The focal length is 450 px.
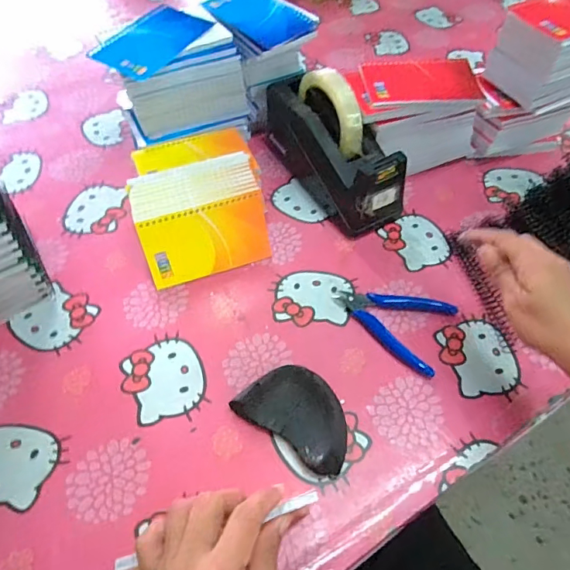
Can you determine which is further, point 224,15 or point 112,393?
point 224,15

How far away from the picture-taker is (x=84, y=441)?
396 mm

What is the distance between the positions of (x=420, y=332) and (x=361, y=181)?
16.9cm

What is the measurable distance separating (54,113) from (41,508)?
21.51 inches

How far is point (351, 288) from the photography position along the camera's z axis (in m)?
0.49

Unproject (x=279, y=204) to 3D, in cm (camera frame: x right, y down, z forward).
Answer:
(-0.7, -10.1, 56.6)

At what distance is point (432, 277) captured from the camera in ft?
1.66

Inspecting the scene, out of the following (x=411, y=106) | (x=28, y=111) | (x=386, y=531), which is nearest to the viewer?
(x=386, y=531)

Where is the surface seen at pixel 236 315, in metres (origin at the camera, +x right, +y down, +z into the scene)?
(-0.050, 0.032, 0.470)

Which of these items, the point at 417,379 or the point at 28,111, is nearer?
the point at 417,379

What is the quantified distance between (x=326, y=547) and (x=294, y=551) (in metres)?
0.03

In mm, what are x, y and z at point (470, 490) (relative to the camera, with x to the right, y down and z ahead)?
(480, 533, 1174)

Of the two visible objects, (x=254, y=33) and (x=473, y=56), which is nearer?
(x=254, y=33)

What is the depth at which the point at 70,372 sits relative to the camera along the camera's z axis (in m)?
0.43

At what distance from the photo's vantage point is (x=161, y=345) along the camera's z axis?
0.45m

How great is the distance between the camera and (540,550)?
42.86 inches

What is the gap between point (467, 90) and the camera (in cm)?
50.3

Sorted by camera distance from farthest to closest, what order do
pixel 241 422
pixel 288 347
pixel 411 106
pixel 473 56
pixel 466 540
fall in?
pixel 466 540 → pixel 473 56 → pixel 411 106 → pixel 288 347 → pixel 241 422

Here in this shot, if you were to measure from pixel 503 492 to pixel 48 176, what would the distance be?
125.5 cm

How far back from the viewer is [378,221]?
1.749 feet

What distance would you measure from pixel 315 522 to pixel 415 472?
9.3 cm

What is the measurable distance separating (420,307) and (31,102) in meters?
0.63

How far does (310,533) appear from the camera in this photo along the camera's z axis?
0.36 meters
